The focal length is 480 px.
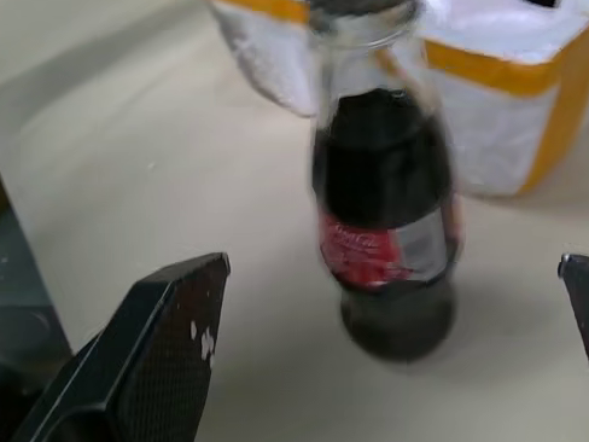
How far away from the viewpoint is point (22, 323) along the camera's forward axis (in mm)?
458

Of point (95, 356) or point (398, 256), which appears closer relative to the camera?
point (95, 356)

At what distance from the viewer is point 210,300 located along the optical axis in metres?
0.089

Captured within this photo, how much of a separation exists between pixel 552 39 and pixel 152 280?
0.195 m

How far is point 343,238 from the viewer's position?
167 millimetres

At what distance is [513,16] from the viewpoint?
24.3cm

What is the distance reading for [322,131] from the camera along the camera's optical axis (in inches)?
6.05

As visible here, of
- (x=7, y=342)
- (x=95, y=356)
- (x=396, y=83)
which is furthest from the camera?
(x=7, y=342)

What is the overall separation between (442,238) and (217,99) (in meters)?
0.273

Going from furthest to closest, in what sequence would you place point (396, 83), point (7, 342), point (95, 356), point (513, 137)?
point (7, 342), point (513, 137), point (396, 83), point (95, 356)

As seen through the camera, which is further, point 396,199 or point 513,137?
point 513,137

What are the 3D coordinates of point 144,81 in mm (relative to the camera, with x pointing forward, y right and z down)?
(435, -133, -124)

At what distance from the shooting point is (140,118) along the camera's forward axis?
403 mm

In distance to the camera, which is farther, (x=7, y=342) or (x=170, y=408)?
(x=7, y=342)

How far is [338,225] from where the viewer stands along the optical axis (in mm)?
165

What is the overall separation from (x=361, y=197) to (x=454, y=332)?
0.367 ft

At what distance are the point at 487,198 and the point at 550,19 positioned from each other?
0.101 meters

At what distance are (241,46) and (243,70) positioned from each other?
26 mm

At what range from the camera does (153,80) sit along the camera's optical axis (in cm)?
43.3

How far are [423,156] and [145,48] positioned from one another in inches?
15.68

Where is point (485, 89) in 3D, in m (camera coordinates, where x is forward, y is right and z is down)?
(0.203, 0.083, -0.057)

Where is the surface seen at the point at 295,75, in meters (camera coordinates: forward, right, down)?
(0.307, 0.001, -0.092)

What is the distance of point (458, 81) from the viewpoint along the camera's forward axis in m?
0.207
